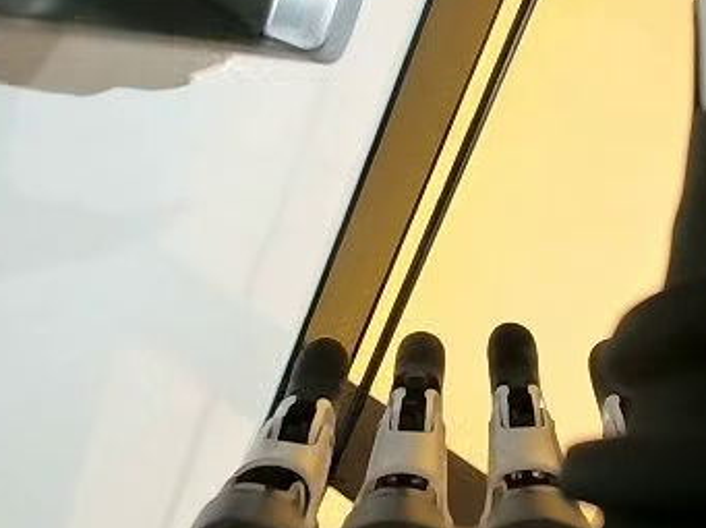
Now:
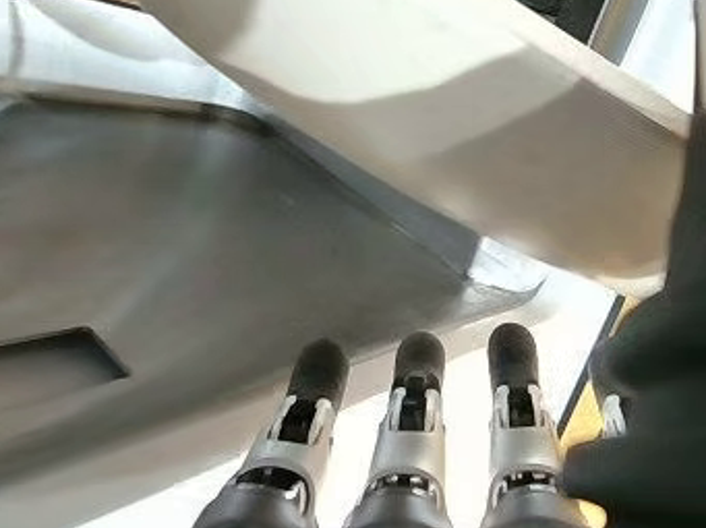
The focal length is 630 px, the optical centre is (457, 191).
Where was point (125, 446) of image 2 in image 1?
out of view
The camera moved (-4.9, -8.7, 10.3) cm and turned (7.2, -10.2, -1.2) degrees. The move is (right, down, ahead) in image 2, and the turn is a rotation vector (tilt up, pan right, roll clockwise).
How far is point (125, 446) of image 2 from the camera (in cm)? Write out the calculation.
In image 1: out of view, so can't triangulate
Depth ≈ 13.0 cm
